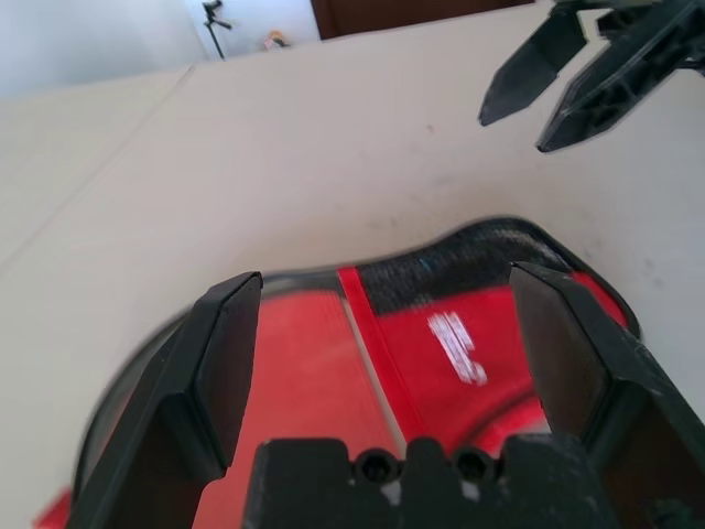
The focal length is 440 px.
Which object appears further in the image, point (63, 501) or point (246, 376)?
point (63, 501)

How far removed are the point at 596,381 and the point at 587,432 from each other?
0.010 meters

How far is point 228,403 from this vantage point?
3.82 inches

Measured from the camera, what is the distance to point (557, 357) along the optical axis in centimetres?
9.7

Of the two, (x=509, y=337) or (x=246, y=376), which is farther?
(x=509, y=337)

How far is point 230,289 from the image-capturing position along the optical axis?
4.38 inches

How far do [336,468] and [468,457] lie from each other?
0.79 inches

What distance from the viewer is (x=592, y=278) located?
0.241 meters

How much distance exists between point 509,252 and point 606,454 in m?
0.192

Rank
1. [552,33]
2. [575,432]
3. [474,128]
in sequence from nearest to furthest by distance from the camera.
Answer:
[575,432], [552,33], [474,128]

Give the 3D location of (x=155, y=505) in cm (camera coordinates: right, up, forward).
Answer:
(-3.3, -4.0, 7.3)

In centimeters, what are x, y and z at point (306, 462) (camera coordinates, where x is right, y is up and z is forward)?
(-0.7, -2.9, 6.5)

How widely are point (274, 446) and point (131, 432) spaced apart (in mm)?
26

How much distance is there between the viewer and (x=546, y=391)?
100 millimetres

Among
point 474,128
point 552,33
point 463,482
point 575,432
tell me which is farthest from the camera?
point 474,128

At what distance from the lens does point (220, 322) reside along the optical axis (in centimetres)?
9.8

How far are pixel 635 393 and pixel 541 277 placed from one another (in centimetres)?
3.7

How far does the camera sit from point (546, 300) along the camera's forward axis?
10.5 centimetres

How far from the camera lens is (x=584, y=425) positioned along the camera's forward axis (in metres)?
0.083

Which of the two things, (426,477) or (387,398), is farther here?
(387,398)

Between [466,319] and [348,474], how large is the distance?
0.185 meters

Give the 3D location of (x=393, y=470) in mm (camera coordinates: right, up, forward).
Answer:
(6, -30, 64)

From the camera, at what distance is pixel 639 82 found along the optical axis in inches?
7.52
